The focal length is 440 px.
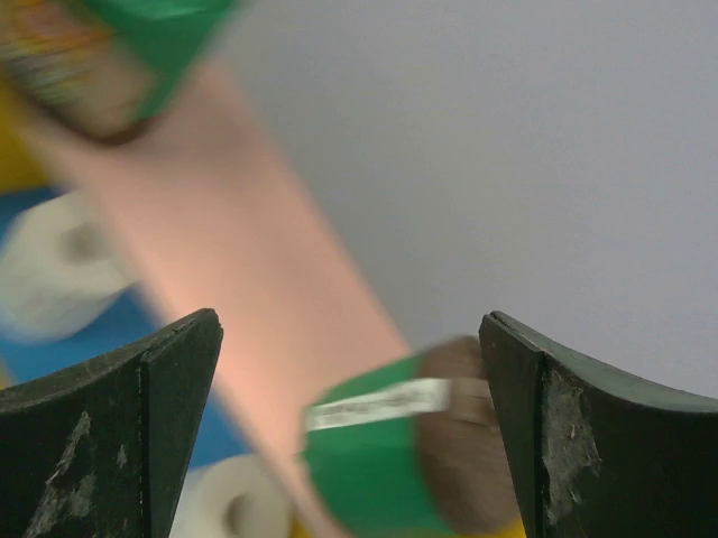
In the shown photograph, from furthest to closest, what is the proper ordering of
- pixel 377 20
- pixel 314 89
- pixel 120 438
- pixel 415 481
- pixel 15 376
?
pixel 314 89
pixel 377 20
pixel 15 376
pixel 415 481
pixel 120 438

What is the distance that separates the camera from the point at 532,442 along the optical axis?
108 mm

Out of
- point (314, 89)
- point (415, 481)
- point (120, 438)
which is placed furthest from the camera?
point (314, 89)

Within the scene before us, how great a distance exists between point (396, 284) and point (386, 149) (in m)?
0.178

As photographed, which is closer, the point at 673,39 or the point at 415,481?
the point at 415,481

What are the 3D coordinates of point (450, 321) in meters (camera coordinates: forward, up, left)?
(0.582, -0.073, -0.109)

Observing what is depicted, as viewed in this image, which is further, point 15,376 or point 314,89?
point 314,89

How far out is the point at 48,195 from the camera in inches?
20.53

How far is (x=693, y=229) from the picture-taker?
42.9 centimetres

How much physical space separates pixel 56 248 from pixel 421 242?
0.388m

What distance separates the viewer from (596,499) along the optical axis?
0.081 meters

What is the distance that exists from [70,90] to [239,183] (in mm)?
147

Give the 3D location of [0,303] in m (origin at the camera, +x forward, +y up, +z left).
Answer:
(0.413, -0.035, 0.347)

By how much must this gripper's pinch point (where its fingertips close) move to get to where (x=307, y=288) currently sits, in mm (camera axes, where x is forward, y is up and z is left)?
(234, -3, 49)

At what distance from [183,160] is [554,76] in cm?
36.3

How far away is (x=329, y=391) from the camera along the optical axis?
32.6 centimetres

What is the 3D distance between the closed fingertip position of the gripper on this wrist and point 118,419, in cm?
8.0

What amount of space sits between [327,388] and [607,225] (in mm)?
336

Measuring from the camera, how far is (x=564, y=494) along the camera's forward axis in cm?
9.2

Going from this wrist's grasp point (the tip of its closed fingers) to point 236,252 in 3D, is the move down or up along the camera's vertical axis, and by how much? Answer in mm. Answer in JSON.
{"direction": "up", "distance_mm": 27}

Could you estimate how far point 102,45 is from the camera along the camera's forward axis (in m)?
0.232

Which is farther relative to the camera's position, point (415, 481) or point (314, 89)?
point (314, 89)

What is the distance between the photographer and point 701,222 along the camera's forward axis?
1.392 ft

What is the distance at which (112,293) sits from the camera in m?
0.411

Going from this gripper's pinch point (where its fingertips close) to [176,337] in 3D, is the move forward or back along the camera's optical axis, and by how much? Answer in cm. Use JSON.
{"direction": "back", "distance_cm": 3.7}

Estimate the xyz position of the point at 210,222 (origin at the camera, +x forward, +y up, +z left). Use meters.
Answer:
(0.337, 0.033, 0.120)

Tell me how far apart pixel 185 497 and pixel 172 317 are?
0.204m
